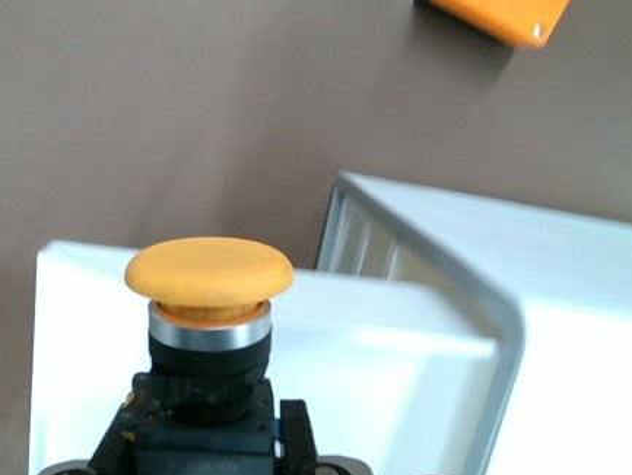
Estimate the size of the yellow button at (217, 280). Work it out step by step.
Physical span ≈ 3.8 cm
Edge pixels: (126, 280), (291, 280)
Span in pixels = 291 - 126 = 165 px
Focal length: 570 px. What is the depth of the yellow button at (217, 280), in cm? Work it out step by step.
Depth = focal length × physical span / span in pixels = 570 × 3.8 / 165 = 13.1 cm
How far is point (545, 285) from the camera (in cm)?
20.4
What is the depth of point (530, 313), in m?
0.185
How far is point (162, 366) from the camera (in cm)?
13.3
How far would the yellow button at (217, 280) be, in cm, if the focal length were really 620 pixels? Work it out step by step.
Depth = focal length × physical span / span in pixels = 620 × 3.8 / 165 = 14.3 cm
